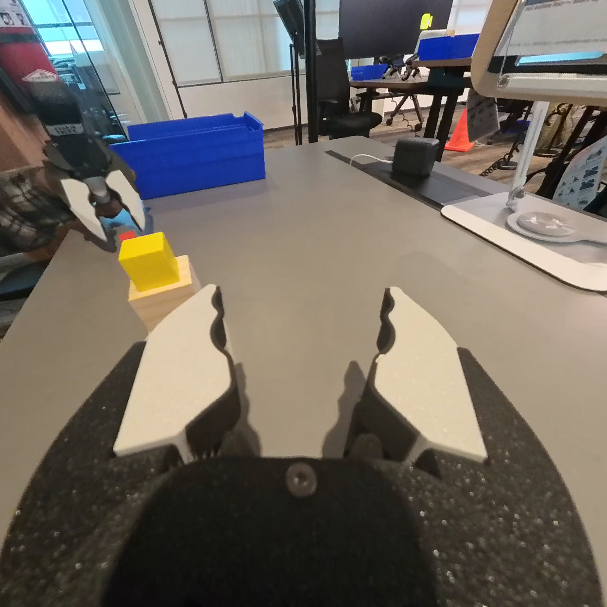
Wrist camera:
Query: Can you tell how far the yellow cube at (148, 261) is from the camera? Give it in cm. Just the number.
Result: 15.3
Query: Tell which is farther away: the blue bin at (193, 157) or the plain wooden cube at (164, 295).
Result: blue bin
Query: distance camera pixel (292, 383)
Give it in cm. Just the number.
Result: 20.7
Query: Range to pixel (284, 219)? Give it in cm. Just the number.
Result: 42.3
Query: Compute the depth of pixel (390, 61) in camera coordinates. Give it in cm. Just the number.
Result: 352.8
